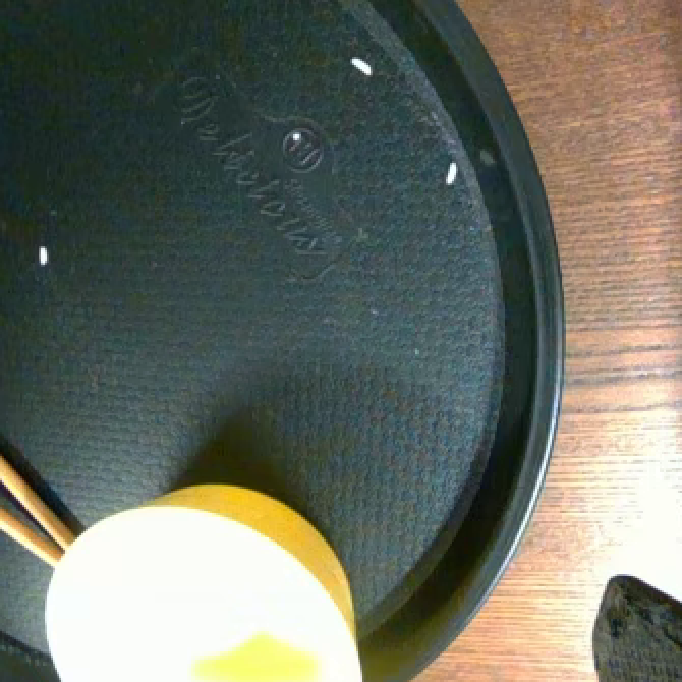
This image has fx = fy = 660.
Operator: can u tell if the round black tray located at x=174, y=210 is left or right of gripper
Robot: left
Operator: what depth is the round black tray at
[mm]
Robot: 240
